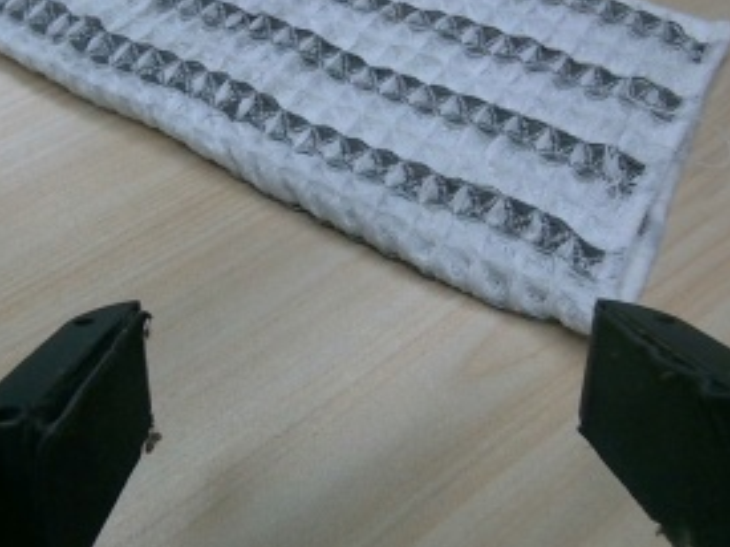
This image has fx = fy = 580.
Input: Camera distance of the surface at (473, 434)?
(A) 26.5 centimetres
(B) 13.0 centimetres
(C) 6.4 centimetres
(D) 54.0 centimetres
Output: B
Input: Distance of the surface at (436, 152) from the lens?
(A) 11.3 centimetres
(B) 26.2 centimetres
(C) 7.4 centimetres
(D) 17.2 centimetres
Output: D
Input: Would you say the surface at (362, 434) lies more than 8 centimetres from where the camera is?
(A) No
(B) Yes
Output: B
